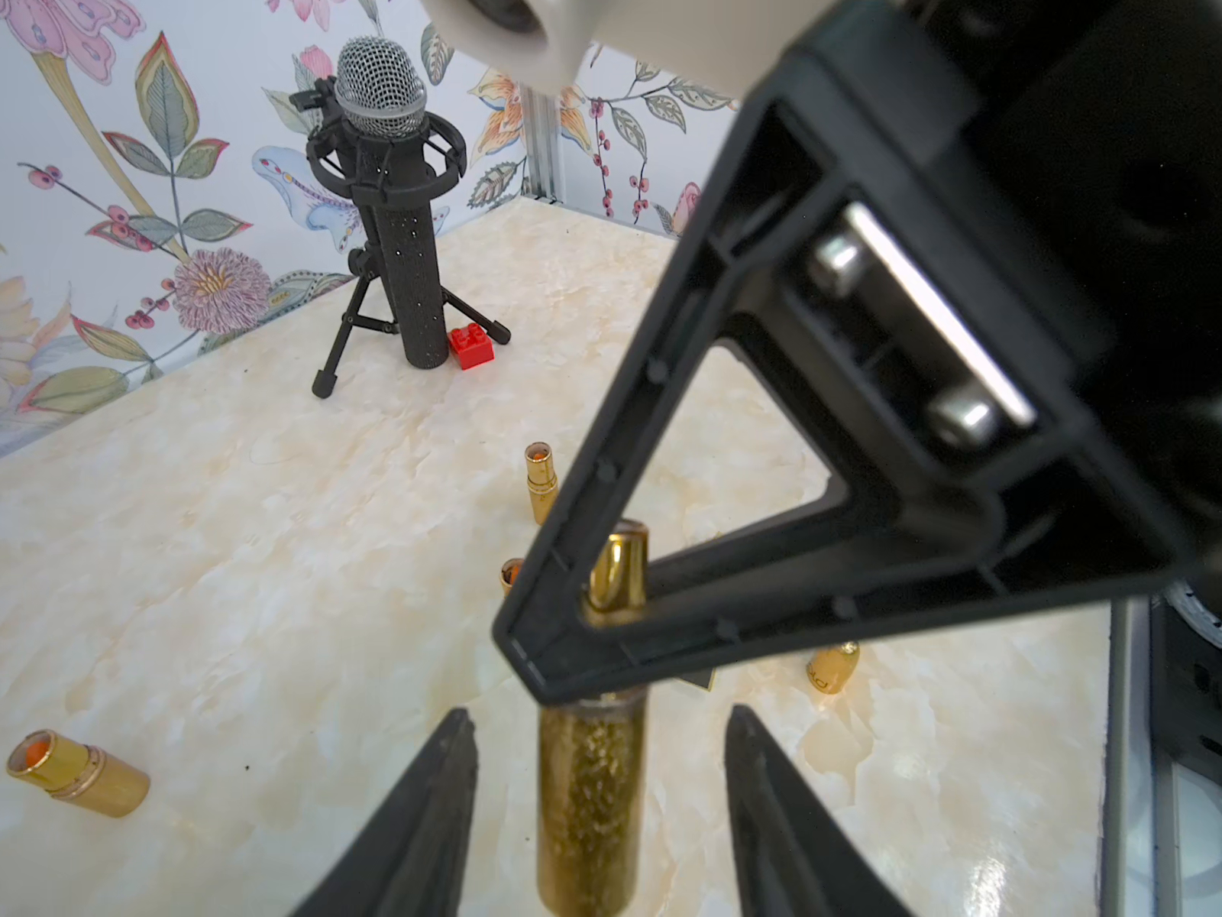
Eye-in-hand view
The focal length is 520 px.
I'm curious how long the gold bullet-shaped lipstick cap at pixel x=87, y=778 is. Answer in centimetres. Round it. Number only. 6
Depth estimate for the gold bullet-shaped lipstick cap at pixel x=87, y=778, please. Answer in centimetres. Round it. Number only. 22
